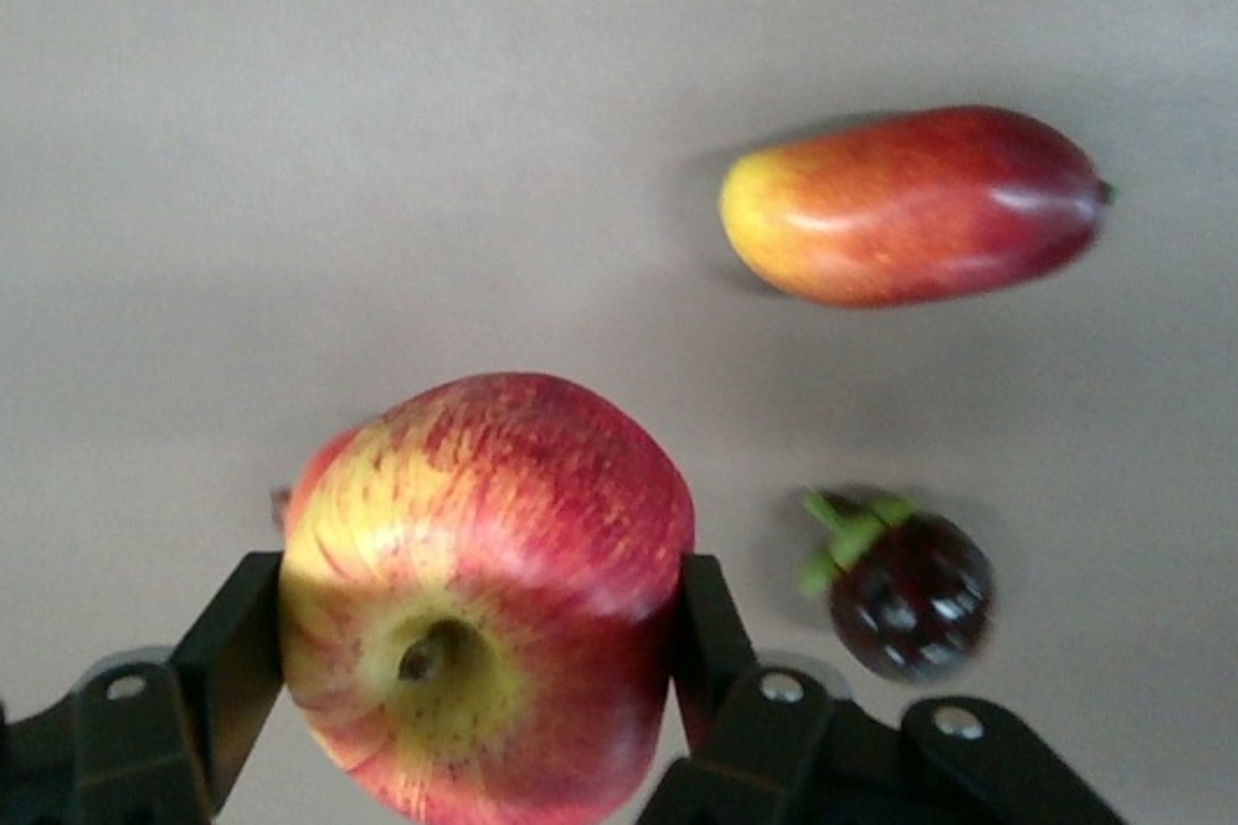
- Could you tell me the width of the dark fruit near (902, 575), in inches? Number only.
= 2.6
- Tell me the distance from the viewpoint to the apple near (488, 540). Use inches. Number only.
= 5.3
